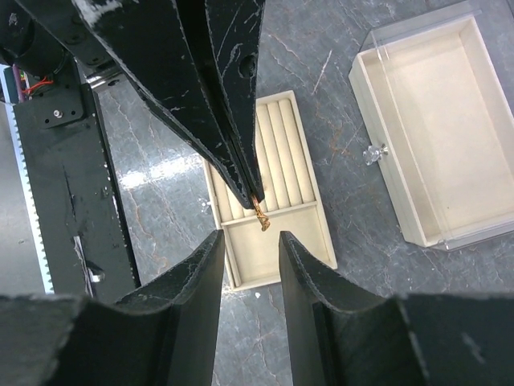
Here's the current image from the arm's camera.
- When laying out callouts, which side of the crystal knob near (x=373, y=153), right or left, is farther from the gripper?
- right
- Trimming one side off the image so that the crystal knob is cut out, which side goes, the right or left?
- right
